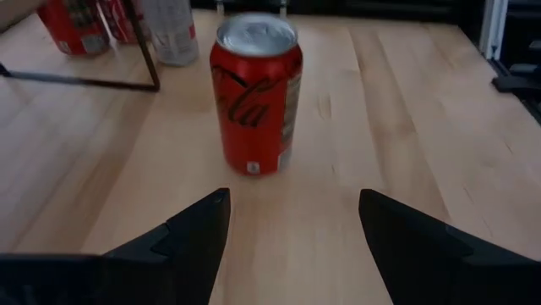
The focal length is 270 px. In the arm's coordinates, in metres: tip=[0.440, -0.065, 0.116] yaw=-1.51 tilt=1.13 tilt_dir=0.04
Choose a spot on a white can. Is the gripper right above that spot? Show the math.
White can: at (167, 13)
Going straight down, the gripper lands at: (280, 296)
Error right in the image ≈ -0.132 m
Error up in the image ≈ 0.272 m
Image right, in the arm's axes = (cos(yaw), sin(yaw)) = (cos(-1.51), sin(-1.51)) = (0.061, -0.998)
Image up, in the arm's axes = (-sin(yaw), cos(yaw)) = (0.998, 0.061)
Move = error right × image right + error up × image up = -0.132 × (0.061, -0.998) + 0.272 × (0.998, 0.061) = (0.263, 0.148) m
Goal = tip + move = (0.440, -0.065) + (0.263, 0.148) = (0.703, 0.083) m
Distance to move = √(0.263² + 0.148²) = 0.302 m
Lined up (within 0.02 m)? 0.302 ≥ 0.02, so no
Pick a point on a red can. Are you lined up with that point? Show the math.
Red can: at (127, 36)
Going straight down, the gripper lands at: (280, 296)
Error right in the image ≈ -0.215 m
Error up in the image ≈ 0.324 m
Image right, in the arm's axes = (cos(yaw), sin(yaw)) = (cos(-1.51), sin(-1.51)) = (0.061, -0.998)
Image up, in the arm's axes = (-sin(yaw), cos(yaw)) = (0.998, 0.061)
Move = error right × image right + error up × image up = -0.215 × (0.061, -0.998) + 0.324 × (0.998, 0.061) = (0.310, 0.234) m
Goal = tip + move = (0.440, -0.065) + (0.310, 0.234) = (0.750, 0.169) m
Distance to move = √(0.310² + 0.234²) = 0.388 m
Lined up (within 0.02 m)? 0.388 ≥ 0.02, so no
